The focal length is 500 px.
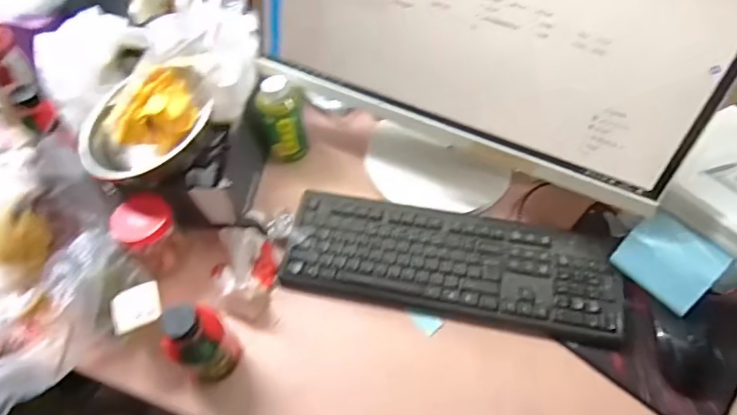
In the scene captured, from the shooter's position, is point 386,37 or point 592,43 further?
point 386,37

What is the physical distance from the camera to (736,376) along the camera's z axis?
600mm

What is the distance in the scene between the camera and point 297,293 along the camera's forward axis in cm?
67.4

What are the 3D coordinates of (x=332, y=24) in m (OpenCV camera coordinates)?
(-0.049, -0.247, 0.679)

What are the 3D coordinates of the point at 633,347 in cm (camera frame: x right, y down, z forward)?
(32.5, 17.2, 61.5)

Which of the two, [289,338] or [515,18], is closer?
[515,18]

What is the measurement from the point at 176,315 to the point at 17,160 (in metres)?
0.427

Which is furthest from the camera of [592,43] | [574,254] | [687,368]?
[574,254]

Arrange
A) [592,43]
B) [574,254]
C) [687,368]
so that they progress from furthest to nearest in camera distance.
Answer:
[574,254] > [687,368] > [592,43]

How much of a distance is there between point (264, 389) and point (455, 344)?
0.245 meters

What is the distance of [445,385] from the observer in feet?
2.008

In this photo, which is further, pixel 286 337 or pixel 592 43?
pixel 286 337

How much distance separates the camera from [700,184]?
0.605 metres

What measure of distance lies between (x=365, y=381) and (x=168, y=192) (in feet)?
1.178

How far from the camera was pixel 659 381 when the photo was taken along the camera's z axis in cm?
59.6

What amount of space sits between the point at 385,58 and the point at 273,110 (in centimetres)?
17.5

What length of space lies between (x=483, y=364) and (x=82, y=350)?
1.637 feet

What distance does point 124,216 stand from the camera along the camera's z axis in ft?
2.087

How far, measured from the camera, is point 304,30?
0.688 meters

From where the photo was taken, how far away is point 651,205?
589mm

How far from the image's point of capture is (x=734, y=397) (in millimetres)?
585

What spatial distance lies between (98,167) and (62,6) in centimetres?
34.8

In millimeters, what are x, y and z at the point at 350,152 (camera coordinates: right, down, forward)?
(-28, -87, 795)
